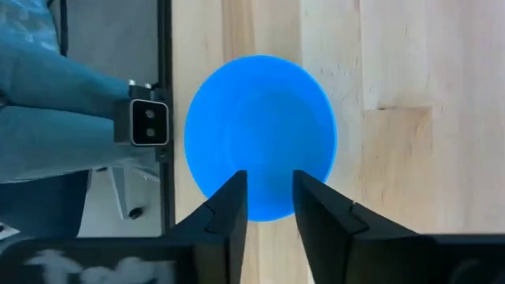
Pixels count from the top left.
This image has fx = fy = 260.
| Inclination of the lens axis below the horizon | 65° |
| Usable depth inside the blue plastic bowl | 4.3 centimeters |
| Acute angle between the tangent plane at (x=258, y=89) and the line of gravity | 31° |
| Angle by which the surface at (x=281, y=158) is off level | 6° |
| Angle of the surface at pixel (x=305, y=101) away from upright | 35° |
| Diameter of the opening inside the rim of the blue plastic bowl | 10.9 centimeters |
